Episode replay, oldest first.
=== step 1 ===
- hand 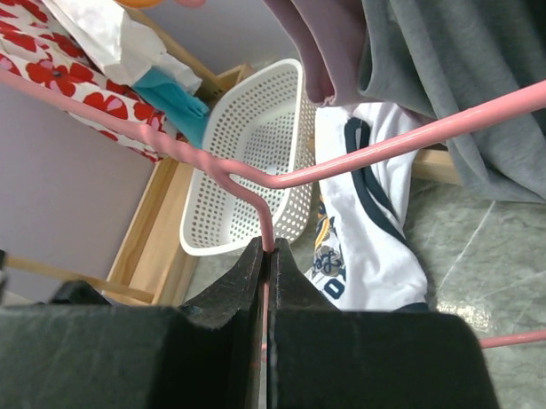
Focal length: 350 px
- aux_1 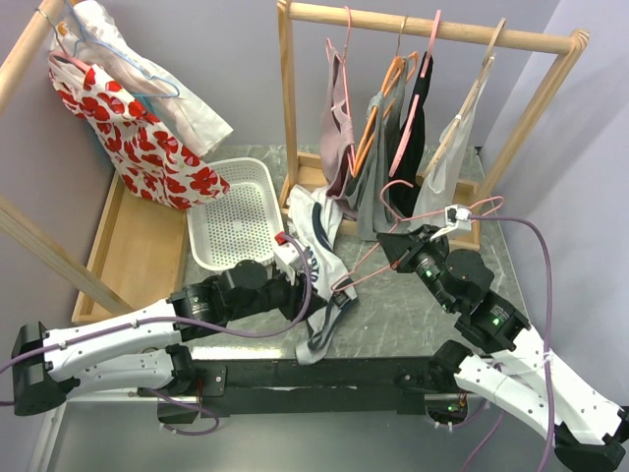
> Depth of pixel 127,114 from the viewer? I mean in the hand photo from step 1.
17.8 inches.
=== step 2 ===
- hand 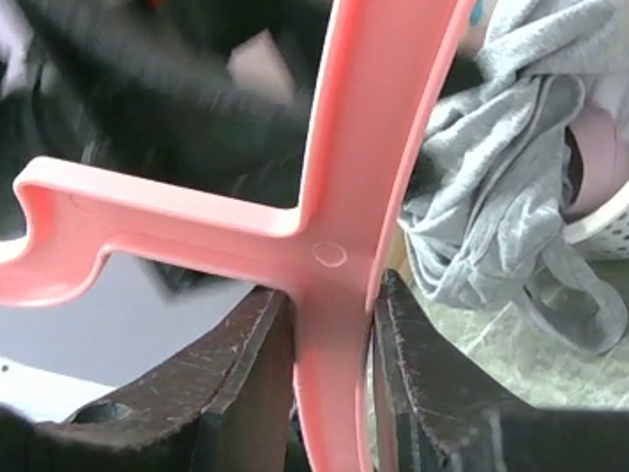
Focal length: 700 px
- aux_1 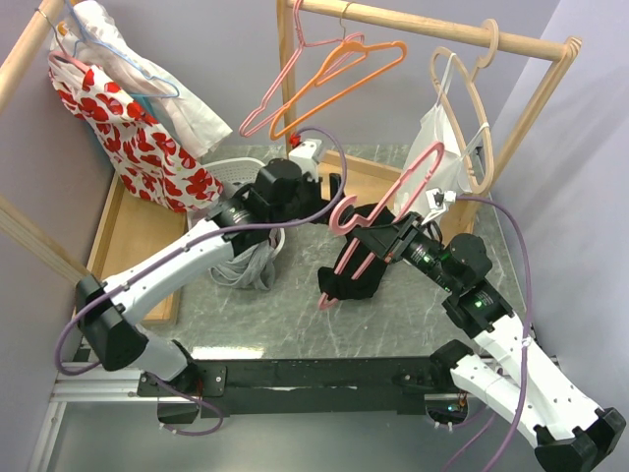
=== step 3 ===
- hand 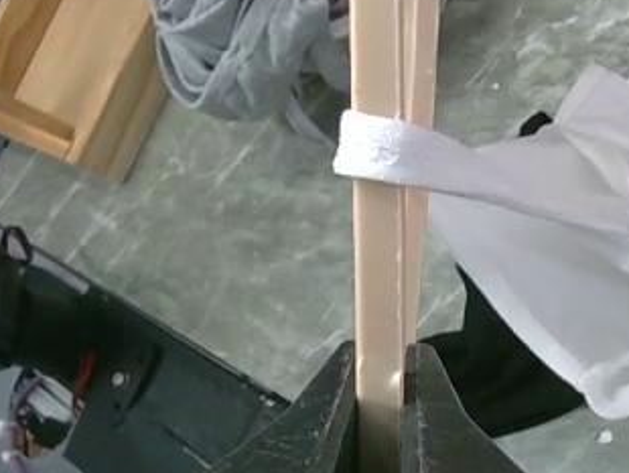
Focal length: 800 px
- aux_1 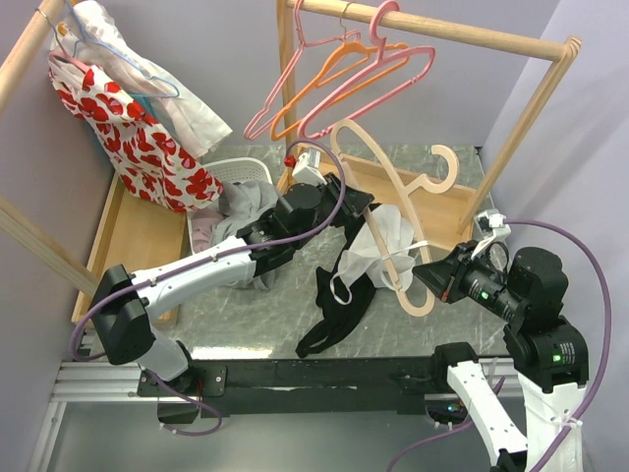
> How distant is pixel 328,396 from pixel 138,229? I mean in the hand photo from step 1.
34.1 inches.
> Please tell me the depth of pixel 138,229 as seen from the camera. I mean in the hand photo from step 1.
32.7 inches.
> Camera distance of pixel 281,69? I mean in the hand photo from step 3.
20.6 inches.
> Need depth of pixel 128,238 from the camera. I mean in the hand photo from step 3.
27.9 inches.
